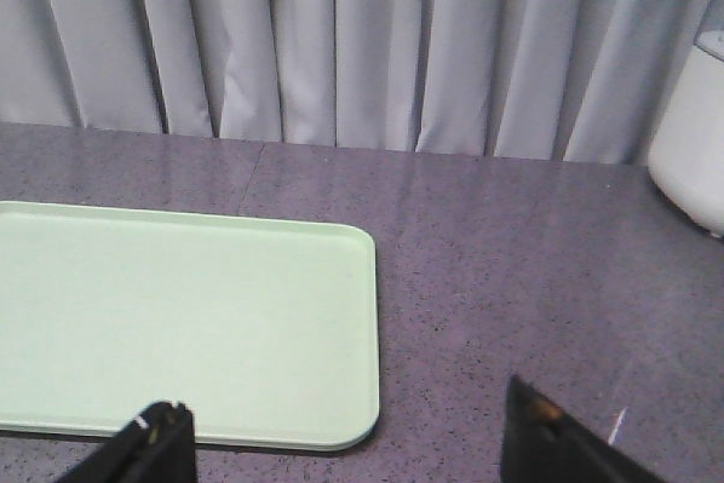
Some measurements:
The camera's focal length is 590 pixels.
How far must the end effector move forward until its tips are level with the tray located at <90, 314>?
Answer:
31.1 cm from the fingertips.
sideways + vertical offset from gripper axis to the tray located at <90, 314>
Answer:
Move 18.7 cm left and 11.3 cm down.
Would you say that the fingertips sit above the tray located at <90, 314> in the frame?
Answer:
No.
